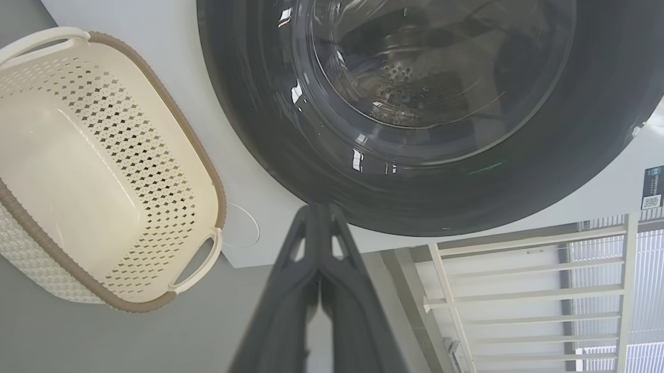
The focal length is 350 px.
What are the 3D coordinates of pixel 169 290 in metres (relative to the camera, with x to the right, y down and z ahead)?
(-0.182, 0.117, 0.402)

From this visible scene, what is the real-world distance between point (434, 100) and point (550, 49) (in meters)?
0.127

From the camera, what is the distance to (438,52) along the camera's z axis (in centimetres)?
38.0

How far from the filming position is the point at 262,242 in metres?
0.582

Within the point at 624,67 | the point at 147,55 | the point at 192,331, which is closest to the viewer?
the point at 624,67

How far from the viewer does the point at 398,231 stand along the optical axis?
0.458 metres

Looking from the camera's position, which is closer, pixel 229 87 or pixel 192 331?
pixel 229 87

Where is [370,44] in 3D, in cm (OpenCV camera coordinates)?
(4.5, -16.3, 39.2)

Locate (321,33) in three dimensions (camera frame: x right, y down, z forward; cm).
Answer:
(-1.2, -17.5, 38.9)

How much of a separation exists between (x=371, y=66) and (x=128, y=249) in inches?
16.00

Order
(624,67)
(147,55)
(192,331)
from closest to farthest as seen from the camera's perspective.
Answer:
(624,67)
(147,55)
(192,331)

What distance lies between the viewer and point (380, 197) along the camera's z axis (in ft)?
1.452

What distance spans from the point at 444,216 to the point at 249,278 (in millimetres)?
459

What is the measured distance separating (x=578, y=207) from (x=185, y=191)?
0.516 m

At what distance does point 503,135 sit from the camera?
15.67 inches

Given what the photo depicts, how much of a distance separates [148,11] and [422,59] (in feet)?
1.049

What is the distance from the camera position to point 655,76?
30.2 centimetres

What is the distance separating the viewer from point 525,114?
38.2 cm

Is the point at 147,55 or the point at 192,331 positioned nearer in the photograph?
the point at 147,55

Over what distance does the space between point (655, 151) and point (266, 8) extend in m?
0.461

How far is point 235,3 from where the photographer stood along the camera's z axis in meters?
0.336

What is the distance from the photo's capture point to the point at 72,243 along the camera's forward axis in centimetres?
43.3

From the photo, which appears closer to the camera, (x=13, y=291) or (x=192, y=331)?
(x=13, y=291)
